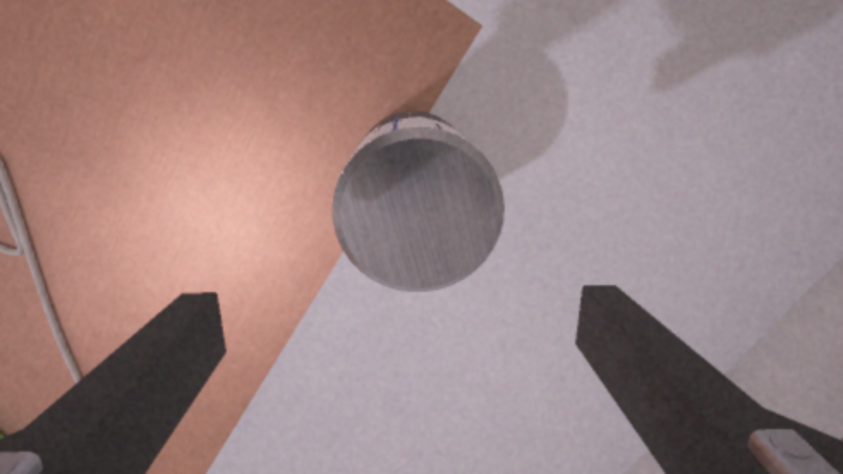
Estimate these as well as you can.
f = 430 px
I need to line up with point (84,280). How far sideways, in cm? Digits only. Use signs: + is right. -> -22.4
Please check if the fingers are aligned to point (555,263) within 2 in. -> No
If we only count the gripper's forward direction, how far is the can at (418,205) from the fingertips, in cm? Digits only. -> 6.8
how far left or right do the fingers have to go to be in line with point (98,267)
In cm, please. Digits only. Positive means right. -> -21.2
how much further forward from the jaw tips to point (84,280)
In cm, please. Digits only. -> 18.0
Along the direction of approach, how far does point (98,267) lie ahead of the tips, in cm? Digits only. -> 18.0
